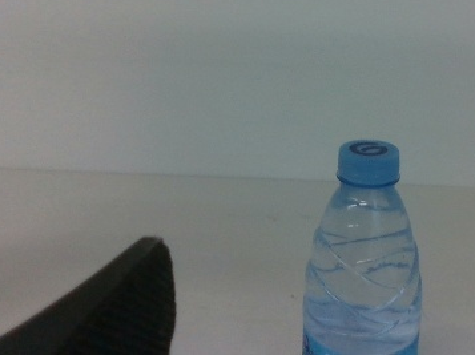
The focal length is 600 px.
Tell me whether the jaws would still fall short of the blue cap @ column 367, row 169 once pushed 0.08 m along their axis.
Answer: Yes
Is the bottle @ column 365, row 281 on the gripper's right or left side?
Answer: Right
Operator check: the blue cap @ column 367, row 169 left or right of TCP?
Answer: Right
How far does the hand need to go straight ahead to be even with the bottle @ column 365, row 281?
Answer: 0.154 m
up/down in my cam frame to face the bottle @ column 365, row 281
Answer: Down
